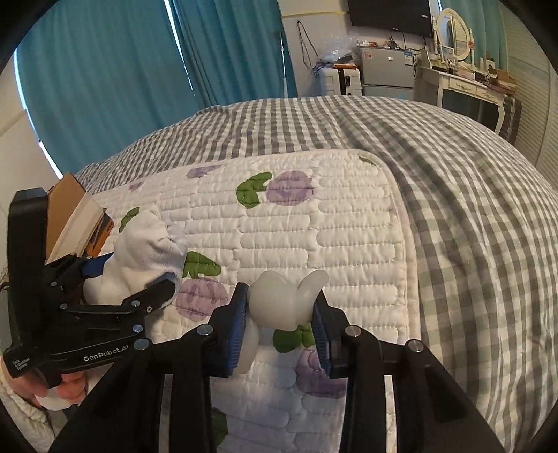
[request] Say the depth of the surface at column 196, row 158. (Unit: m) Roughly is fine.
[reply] 0.28m
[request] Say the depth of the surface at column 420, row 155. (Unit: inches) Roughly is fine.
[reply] 7in
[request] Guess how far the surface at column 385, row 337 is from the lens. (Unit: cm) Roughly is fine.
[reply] 11cm
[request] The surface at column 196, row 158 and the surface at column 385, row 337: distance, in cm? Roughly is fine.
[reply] 30cm
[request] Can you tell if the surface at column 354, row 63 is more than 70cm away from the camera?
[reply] Yes
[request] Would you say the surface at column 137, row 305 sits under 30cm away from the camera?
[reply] Yes
